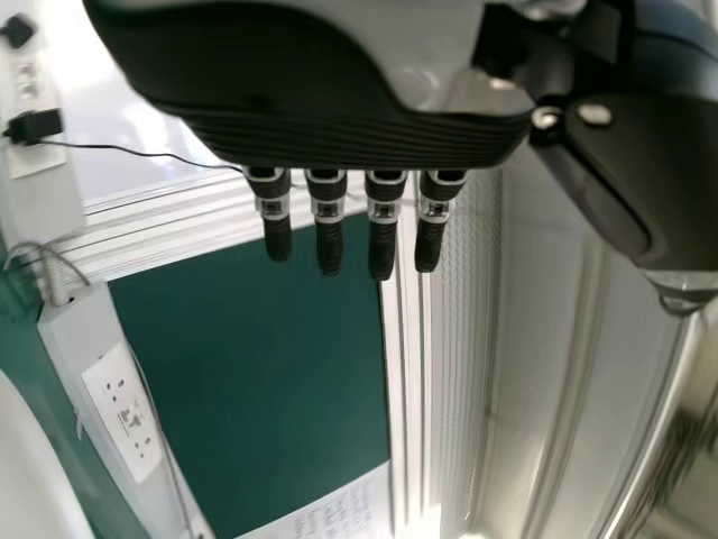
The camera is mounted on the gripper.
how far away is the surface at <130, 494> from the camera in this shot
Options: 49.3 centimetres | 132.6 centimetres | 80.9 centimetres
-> 49.3 centimetres
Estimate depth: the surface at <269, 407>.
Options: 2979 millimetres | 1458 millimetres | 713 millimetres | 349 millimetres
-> 713 millimetres
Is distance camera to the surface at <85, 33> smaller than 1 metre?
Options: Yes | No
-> Yes
